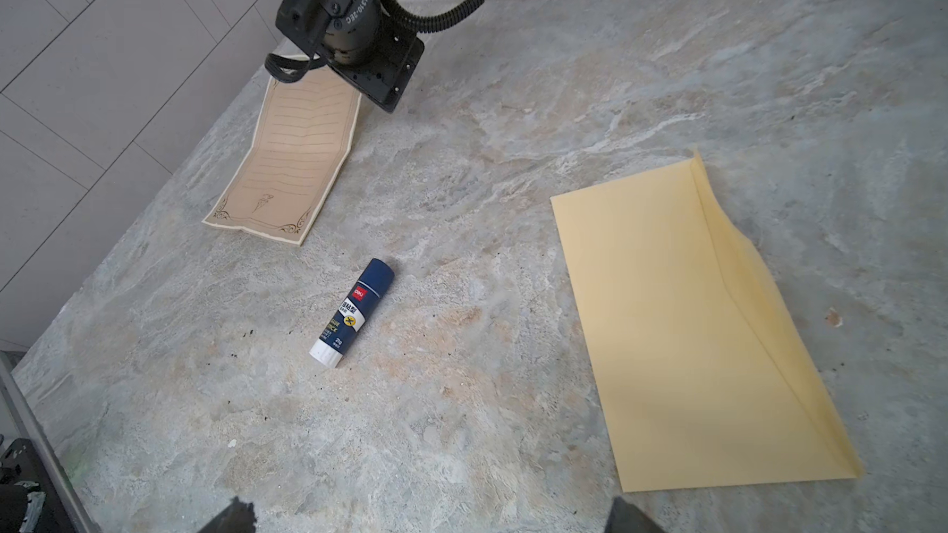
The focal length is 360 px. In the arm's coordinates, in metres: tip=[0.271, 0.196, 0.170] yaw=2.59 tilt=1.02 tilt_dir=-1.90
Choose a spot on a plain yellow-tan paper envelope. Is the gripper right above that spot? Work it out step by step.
Plain yellow-tan paper envelope: pixel (683, 330)
Spot straight below the gripper: (508, 530)
Gap right in the picture: about 0.128 m
Gap up in the picture: about 0.107 m
Picture right, in the arm's axes = (cos(yaw), sin(yaw)) = (cos(2.59), sin(2.59)) = (-0.852, 0.524)
Picture up, in the arm's axes = (-sin(yaw), cos(yaw)) = (-0.524, -0.852)
Move = gap right * picture right + gap up * picture up = 0.128 * (-0.852, 0.524) + 0.107 * (-0.524, -0.852) = (-0.165, -0.024) m
New position = tip + move = (0.271, 0.196) + (-0.165, -0.024) = (0.106, 0.172) m
Distance to move = sqrt((-0.165)^2 + (-0.024)^2) = 0.167 m
Lined up (within 0.02 m)? 0.167 >= 0.02, so no
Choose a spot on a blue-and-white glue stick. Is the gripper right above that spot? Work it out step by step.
Blue-and-white glue stick: pixel (350, 313)
Spot straight below the gripper: (508, 530)
Gap right in the picture: about -0.113 m
Gap up in the picture: about 0.153 m
Picture right, in the arm's axes = (cos(yaw), sin(yaw)) = (cos(2.59), sin(2.59)) = (-0.852, 0.524)
Picture up, in the arm's axes = (-sin(yaw), cos(yaw)) = (-0.524, -0.852)
Move = gap right * picture right + gap up * picture up = -0.113 * (-0.852, 0.524) + 0.153 * (-0.524, -0.852) = (0.016, -0.190) m
New position = tip + move = (0.271, 0.196) + (0.016, -0.190) = (0.287, 0.006) m
Distance to move = sqrt(0.016^2 + (-0.190)^2) = 0.191 m
Lined up (within 0.02 m)? 0.191 >= 0.02, so no
